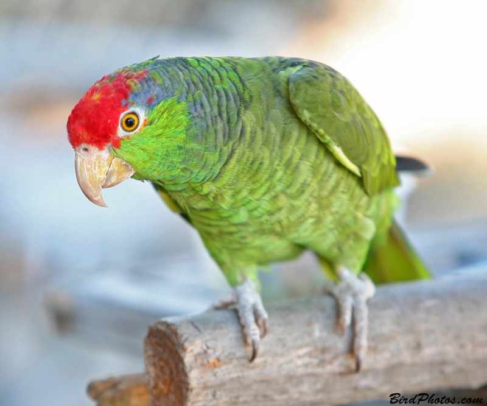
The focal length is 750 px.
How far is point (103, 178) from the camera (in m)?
0.351
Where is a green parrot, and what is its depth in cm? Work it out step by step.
Position in the image: (254, 171)
Opposite edges: (96, 83), (427, 271)
Size in pixels = √((427 − 96)² + (271 − 83)²) = 381 px
Actual size ≈ 20.0 cm
Distance from the camera = focal length × actual size / size in pixels = 750 × 20.0 / 381 = 39.4 cm
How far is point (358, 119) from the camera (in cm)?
42.0
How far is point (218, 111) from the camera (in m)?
0.369
